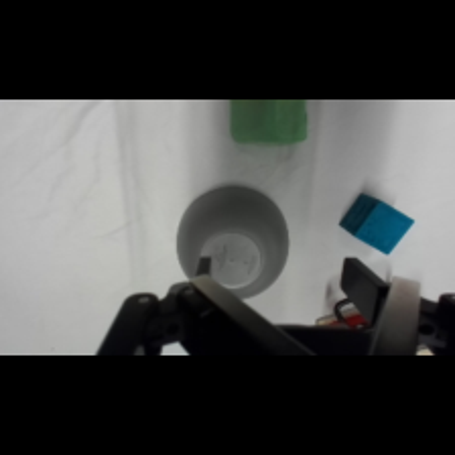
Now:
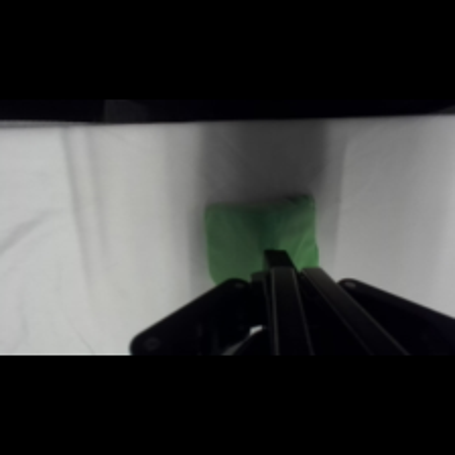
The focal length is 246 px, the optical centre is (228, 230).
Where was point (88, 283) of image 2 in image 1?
[145, 138]
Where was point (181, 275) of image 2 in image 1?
[211, 134]
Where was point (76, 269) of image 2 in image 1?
[138, 127]
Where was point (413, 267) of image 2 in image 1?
[372, 134]
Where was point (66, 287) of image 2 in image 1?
[130, 141]
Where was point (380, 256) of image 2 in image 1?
[349, 125]
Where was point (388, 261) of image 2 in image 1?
[355, 129]
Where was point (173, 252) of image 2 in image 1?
[206, 117]
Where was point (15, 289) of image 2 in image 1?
[95, 141]
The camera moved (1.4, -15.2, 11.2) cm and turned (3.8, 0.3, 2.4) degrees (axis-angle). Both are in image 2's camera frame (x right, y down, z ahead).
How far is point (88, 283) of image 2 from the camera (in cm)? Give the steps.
Same point in image 1: (145, 138)
Lens distortion: small
Corrected for the turn = (145, 138) rotated by (-3.8, -0.3, -2.4) degrees = (142, 159)
Disparity in y = 159 - 283 = -124 px
Pixels from centre = 159 - 230 = -71 px
Depth = (focal length × move down - pixels from centre × move ahead) / disparity = (246 × (-15.2) - (-71) × 11.2) / (-124) = (-3739.2 - (-795.2)) / (-124) = -2944 / (-124) = 23.7 cm
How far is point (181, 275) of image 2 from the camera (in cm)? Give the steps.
Same point in image 1: (211, 134)
Lens distortion: small
Corrected for the turn = (211, 134) rotated by (-3.8, -0.3, -2.4) degrees = (207, 153)
Disparity in y = 153 - 275 = -122 px
Pixels from centre = 153 - 230 = -77 px
Depth = (focal length × move down - pixels from centre × move ahead) / disparity = (246 × (-15.2) - (-77) × 11.2) / (-122) = (-3739.2 - (-862.4)) / (-122) = -2876.8 / (-122) = 23.6 cm
